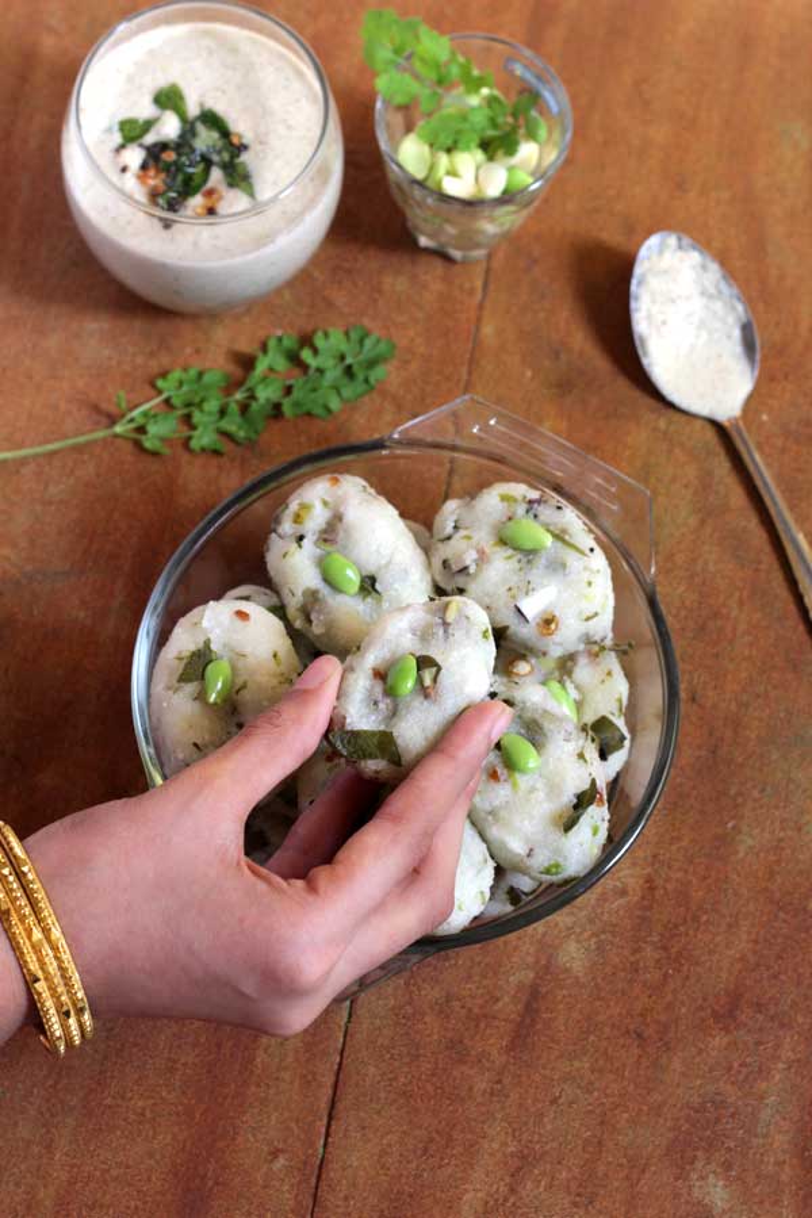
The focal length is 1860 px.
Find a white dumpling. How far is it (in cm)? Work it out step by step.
Location: (547, 795)
Opposite edges: (539, 684), (547, 878)
Apparent size = √((547 − 539)² + (878 − 684)²) = 194 px
Actual size ≈ 5.9 cm
Depth = focal length × actual size / apparent size = 1860 × 5.9 / 194 = 56.6 cm
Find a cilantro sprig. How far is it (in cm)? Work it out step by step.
Location: (445, 88)
Opposite edges: (362, 27), (539, 142)
Apparent size = √((539 − 362)² + (142 − 27)²) = 211 px
Actual size ≈ 7.7 cm
Depth = focal length × actual size / apparent size = 1860 × 7.7 / 211 = 67.9 cm
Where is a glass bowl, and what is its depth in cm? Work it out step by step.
Location: (420, 490)
Opposite edges: (245, 486), (675, 709)
Apparent size = √((675 − 245)² + (709 − 486)²) = 484 px
Actual size ≈ 16.6 cm
Depth = focal length × actual size / apparent size = 1860 × 16.6 / 484 = 63.8 cm
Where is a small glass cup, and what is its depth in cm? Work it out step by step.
Location: (478, 215)
Opposite edges: (426, 248), (532, 53)
Apparent size = √((532 − 426)² + (248 − 53)²) = 222 px
Actual size ≈ 8.3 cm
Depth = focal length × actual size / apparent size = 1860 × 8.3 / 222 = 69.5 cm
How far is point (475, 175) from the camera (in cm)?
68.6
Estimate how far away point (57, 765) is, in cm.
64.2
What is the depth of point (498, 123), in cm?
68.9
